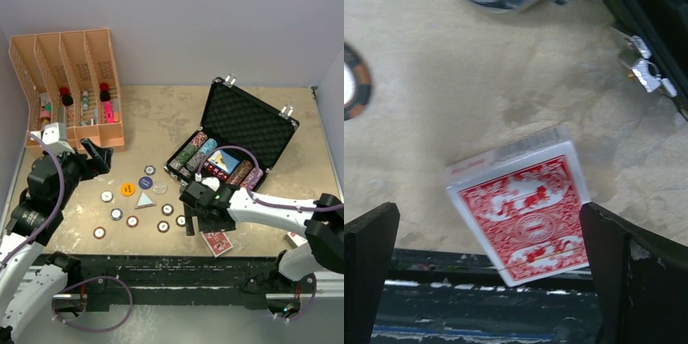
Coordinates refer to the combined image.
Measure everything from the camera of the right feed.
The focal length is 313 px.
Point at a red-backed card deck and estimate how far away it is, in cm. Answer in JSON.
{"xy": [519, 212], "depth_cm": 16.4}
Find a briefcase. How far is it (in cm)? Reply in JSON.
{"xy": [684, 90], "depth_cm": 10.7}
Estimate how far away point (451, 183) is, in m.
0.156
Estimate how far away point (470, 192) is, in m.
0.156
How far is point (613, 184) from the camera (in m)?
0.175
